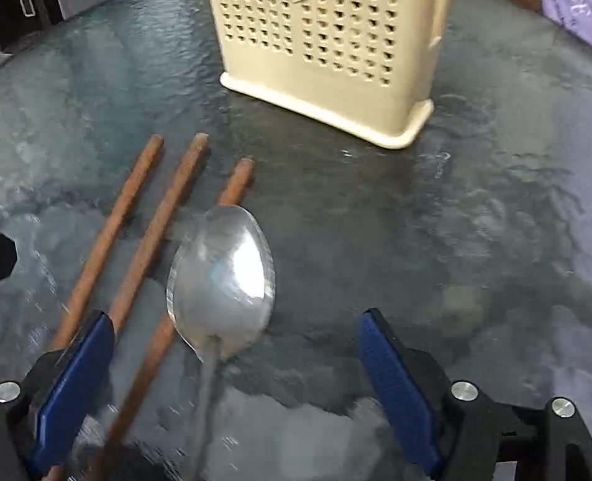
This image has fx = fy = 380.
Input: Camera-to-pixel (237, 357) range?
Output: Looking through the camera, pixel (237, 357) is about 0.134 meters away.
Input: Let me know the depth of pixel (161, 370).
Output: The z-distance from the camera to pixel (161, 370) is 0.128 meters.
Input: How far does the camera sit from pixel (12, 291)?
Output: Seen from the camera, pixel (12, 291) lies at a depth of 0.144 meters.
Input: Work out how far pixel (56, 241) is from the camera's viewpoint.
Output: Seen from the camera, pixel (56, 241) lies at a depth of 0.163 meters.
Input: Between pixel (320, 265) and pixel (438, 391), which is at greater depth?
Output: Out of pixel (320, 265) and pixel (438, 391), the one further from the camera is pixel (320, 265).
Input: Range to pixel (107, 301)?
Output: The distance between the lens and pixel (107, 301) is 0.144 meters.
